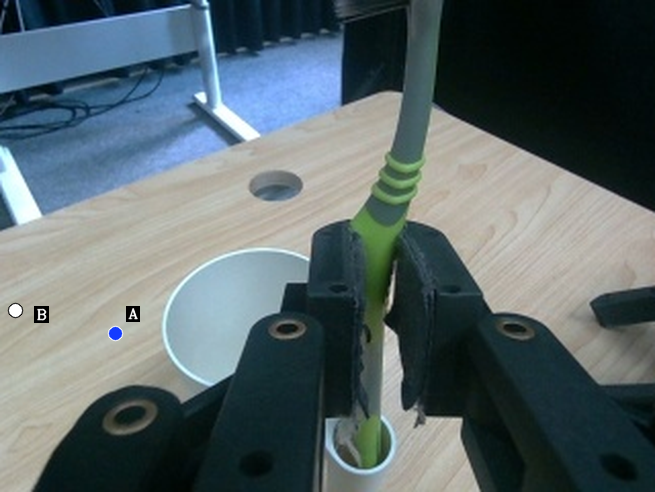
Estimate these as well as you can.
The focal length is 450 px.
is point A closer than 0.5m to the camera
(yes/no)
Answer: Yes.
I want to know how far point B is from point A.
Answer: 0.08m.
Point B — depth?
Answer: 0.30m.
